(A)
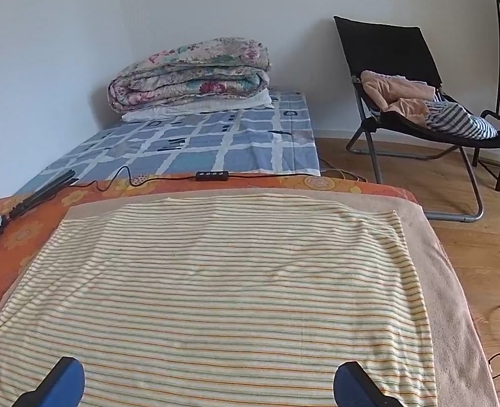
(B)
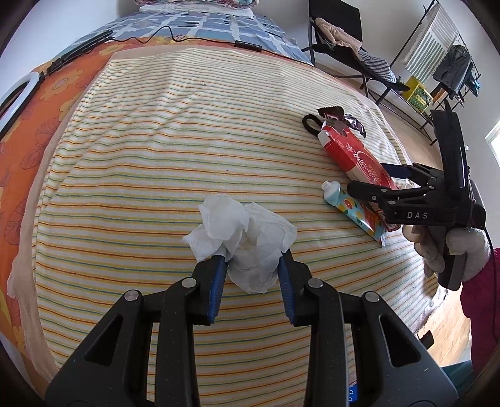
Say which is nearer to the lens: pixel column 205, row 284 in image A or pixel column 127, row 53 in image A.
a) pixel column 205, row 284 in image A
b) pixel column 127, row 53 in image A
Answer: a
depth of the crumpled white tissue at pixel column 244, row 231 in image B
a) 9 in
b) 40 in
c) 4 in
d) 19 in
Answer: c
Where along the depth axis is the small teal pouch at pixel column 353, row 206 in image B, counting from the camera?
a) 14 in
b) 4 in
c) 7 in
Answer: c
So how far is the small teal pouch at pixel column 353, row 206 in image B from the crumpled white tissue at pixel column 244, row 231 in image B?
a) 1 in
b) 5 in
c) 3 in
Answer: b
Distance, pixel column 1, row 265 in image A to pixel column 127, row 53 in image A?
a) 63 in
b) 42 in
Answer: a
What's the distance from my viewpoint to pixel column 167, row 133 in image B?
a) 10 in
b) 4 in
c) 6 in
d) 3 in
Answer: c
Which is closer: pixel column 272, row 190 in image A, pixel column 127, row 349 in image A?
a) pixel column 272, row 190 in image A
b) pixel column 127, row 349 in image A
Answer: b
